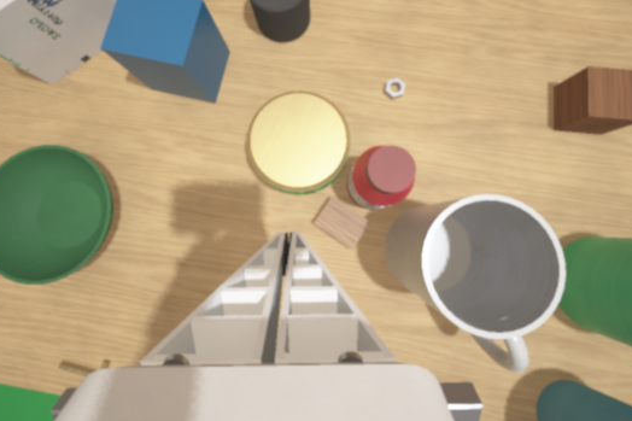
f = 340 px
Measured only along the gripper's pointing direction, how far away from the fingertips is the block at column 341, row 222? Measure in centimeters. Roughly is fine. 13 centimeters.
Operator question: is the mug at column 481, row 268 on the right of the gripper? Yes.
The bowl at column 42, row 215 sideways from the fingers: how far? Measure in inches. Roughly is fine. 9 inches left.
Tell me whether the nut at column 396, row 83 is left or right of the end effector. Right.
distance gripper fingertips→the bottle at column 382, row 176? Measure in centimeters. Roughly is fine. 9 centimeters.
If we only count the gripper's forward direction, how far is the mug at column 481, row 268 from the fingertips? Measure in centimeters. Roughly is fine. 10 centimeters.
